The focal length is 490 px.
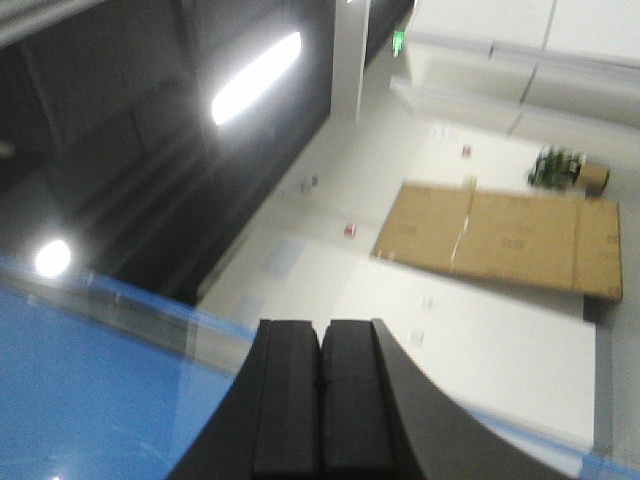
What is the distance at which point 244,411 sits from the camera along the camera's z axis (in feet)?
0.280

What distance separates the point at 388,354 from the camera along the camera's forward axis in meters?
0.101

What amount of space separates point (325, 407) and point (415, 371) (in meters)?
0.020

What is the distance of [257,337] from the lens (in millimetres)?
110

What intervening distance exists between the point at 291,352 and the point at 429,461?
0.038m

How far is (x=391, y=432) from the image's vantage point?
0.083 metres

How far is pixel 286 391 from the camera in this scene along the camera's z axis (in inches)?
3.52

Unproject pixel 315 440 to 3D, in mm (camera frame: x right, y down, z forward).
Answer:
(-1, 35, 80)

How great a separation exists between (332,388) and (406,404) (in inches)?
0.62

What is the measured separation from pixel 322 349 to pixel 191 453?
1.43 inches

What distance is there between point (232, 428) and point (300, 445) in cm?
1.2

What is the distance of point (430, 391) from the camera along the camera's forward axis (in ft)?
0.295

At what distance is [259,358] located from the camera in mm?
100

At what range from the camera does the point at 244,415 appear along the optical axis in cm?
8.4

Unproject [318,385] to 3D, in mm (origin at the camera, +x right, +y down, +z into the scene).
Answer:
(0, 31, 94)

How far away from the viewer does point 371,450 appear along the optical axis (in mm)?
80

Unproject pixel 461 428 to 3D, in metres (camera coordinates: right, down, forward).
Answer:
(0.022, 0.032, 0.078)
